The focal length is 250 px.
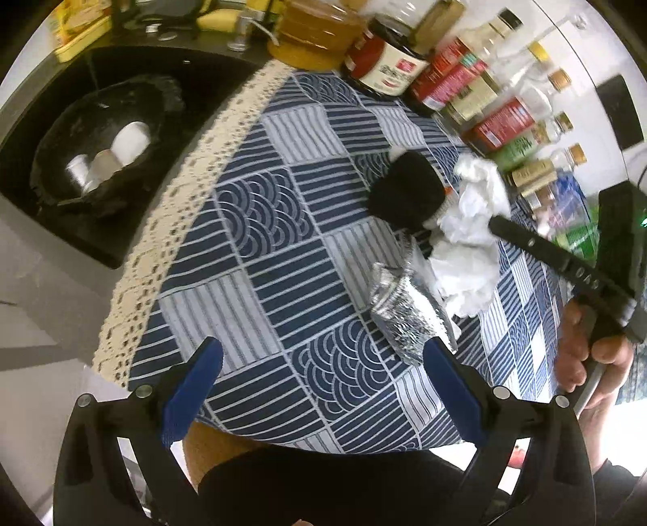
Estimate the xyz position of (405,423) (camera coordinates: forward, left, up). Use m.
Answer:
(0.208, -0.081, -0.153)

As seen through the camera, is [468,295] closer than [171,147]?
Yes

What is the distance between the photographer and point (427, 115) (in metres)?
0.321

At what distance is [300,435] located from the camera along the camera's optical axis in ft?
0.565

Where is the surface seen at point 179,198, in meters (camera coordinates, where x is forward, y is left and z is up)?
(0.176, 0.121, 0.060)

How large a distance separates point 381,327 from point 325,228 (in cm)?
9.9

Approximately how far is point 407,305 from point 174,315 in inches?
6.90

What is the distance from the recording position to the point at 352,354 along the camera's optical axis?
0.206m

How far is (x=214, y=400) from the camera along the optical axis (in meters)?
0.155

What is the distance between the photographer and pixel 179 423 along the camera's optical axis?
0.062 metres

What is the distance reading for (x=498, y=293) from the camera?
0.302m

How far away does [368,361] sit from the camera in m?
0.210

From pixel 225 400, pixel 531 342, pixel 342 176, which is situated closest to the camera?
pixel 225 400

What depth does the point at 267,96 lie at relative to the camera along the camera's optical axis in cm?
22.7

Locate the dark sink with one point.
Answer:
(134, 215)

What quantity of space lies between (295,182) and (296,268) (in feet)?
0.263

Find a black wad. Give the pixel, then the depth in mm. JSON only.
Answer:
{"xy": [409, 190], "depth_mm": 200}

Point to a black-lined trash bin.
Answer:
(101,138)

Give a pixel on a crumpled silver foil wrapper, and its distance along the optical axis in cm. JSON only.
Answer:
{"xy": [404, 320], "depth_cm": 18.1}

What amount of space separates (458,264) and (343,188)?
12.9 centimetres

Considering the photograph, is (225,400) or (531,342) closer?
(225,400)
